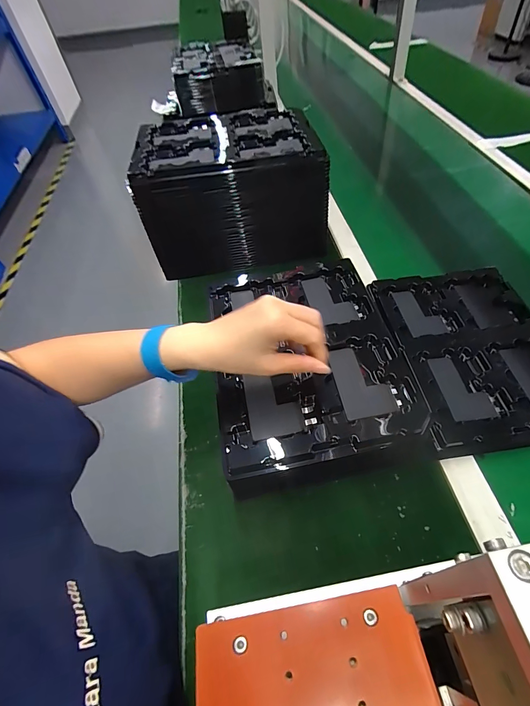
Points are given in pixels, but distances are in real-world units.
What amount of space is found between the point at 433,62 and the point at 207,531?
165.5 cm

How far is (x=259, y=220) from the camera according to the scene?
0.586 metres

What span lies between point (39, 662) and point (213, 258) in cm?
55.6

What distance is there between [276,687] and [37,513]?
7.33 inches

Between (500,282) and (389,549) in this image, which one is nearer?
(389,549)

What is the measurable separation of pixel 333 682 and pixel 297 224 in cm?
58.7

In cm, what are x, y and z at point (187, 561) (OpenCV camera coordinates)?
(-7.7, 21.6, 32.9)

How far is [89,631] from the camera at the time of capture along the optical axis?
0.179 meters

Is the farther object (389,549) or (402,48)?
(402,48)

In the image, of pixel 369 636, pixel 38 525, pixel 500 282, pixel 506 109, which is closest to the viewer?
pixel 369 636

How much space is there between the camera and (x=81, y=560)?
0.220 metres

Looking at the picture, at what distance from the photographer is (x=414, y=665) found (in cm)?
17.2

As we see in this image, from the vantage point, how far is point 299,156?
52.0 cm

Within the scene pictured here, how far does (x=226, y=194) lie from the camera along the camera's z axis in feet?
1.808

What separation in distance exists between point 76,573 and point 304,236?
562 millimetres

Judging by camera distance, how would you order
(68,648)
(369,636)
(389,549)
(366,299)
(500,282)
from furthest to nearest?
(500,282)
(366,299)
(389,549)
(369,636)
(68,648)

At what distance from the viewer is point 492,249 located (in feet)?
2.086

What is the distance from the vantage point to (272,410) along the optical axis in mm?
354

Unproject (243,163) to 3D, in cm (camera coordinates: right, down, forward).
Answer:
(-2.6, -26.8, 52.2)

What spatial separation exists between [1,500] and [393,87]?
1.521 metres

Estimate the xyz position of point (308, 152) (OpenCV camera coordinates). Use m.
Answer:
(0.068, -0.286, 0.519)

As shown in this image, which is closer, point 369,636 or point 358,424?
point 369,636

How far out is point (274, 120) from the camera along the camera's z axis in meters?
0.640
